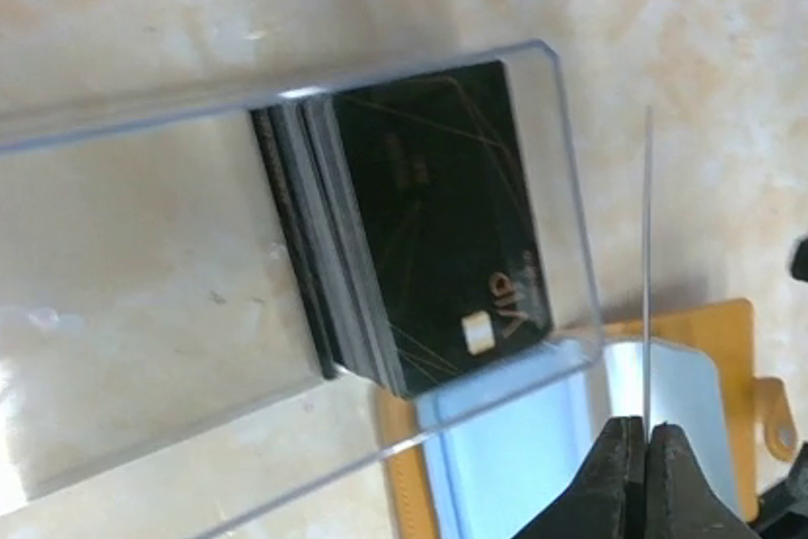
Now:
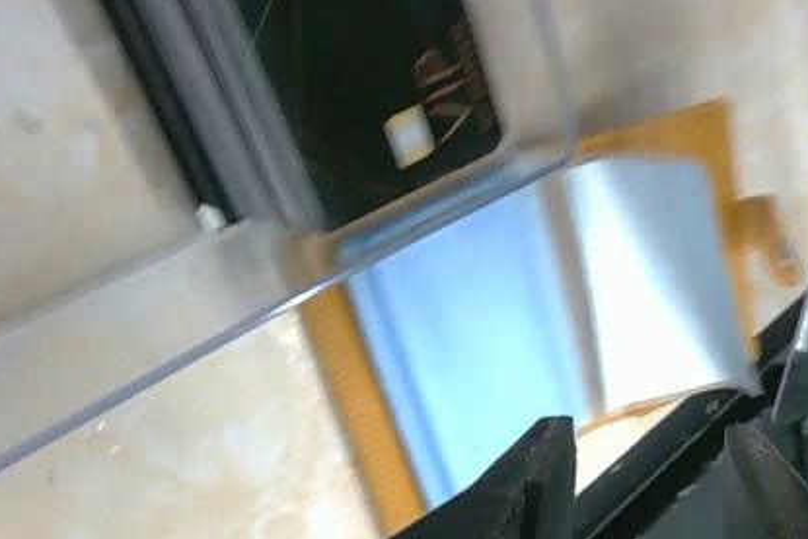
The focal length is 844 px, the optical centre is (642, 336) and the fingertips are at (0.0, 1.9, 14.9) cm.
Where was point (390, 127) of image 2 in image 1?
[466, 325]
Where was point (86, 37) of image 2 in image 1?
[265, 242]
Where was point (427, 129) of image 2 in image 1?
[491, 329]
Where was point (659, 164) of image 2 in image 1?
[678, 352]
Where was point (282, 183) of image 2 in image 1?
[381, 363]
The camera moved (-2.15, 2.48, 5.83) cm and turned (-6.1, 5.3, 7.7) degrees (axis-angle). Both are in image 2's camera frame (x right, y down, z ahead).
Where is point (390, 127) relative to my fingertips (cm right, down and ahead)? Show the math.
In image 1: (466, 325)
Lens distortion: small
With the camera's turn undone = (466, 325) rotated by (6.1, -5.3, -7.7) degrees = (376, 263)
Disparity in y = 263 - 127 = 136 px
Pixels from centre = 263 - 336 = -73 px
Depth = (focal length * move down - pixels from centre * move ahead) / disparity = (844 * 2.48 - (-73) * 5.83) / 136 = (2093.12 - (-425.59)) / 136 = 2518.71 / 136 = 18.5 cm
Right of the camera = (x - centre x) * depth / focal length = (390 - 642) * 18.5 / 844 = -5.5 cm
Down from the camera = (y - centre y) * depth / focal length = (127 - 336) * 18.5 / 844 = -4.6 cm
Offset = (right, down, depth) - fingertips = (-5.5, -4.6, 18.5) - (0.0, 1.9, 14.9) = (-5.5, -6.5, 3.6) cm
Between the fingers? no
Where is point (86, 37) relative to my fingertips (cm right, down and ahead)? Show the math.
In image 1: (265, 242)
Lens distortion: small
With the camera's turn undone = (265, 242) rotated by (6.1, -5.3, -7.7) degrees = (144, 204)
Disparity in y = 204 - 37 = 167 px
Pixels from centre = 204 - 336 = -132 px
Depth = (focal length * move down - pixels from centre * move ahead) / disparity = (844 * 2.48 - (-132) * 5.83) / 167 = (2093.12 - (-769.56)) / 167 = 2862.68 / 167 = 17.1 cm
Right of the camera = (x - centre x) * depth / focal length = (86 - 642) * 17.1 / 844 = -11.3 cm
Down from the camera = (y - centre y) * depth / focal length = (37 - 336) * 17.1 / 844 = -6.1 cm
Offset = (right, down, depth) - fingertips = (-11.3, -6.1, 17.1) - (0.0, 1.9, 14.9) = (-11.3, -8.0, 2.2) cm
Between the fingers? no
